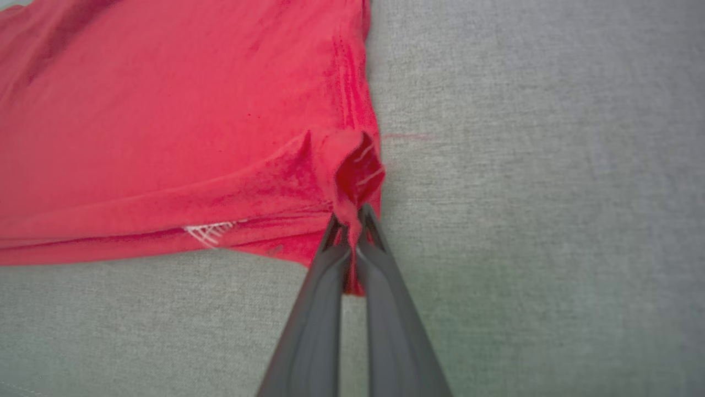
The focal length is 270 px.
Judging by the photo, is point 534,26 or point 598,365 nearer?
point 598,365

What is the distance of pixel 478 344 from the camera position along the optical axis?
4.03 inches

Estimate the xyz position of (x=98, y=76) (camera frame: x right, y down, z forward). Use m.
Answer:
(-0.182, -0.086, 0.186)

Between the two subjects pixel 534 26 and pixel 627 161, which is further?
pixel 534 26

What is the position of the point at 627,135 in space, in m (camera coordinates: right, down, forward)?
(0.119, -0.026, 0.112)

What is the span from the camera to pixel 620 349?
93mm

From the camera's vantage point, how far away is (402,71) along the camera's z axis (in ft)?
0.45

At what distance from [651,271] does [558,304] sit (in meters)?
0.04

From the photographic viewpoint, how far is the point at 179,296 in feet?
0.42

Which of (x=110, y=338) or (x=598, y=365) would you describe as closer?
(x=598, y=365)

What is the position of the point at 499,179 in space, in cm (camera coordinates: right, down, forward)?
(6.3, -0.7, 11.5)

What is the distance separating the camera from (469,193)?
0.12 meters

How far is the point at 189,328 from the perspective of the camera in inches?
4.87

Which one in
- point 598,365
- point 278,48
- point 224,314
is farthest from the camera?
point 278,48

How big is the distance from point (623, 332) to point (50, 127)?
340 millimetres

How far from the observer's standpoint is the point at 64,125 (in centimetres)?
17.7

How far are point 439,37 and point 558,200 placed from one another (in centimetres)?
10.0

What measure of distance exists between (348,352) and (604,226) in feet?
0.37

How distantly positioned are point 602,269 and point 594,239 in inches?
0.46

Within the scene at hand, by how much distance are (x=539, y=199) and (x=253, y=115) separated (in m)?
0.14

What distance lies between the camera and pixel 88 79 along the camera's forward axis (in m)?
0.19

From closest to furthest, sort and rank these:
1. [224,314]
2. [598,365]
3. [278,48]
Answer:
[598,365]
[224,314]
[278,48]

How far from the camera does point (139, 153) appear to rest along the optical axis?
15.5 centimetres
